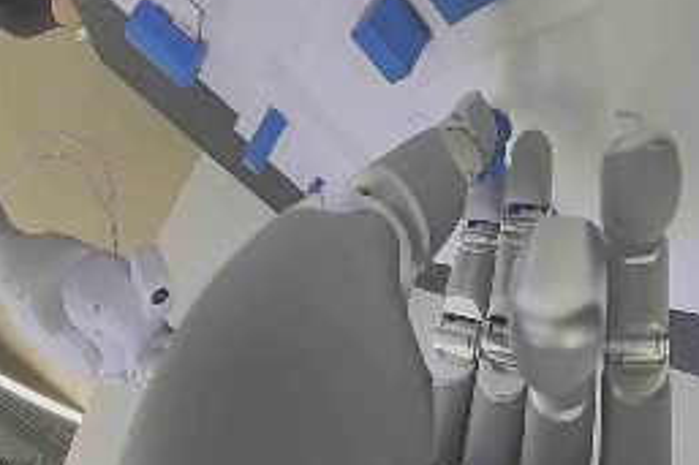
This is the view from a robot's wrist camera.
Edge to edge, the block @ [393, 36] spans 20 mm.
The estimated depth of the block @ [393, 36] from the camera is 110 mm.
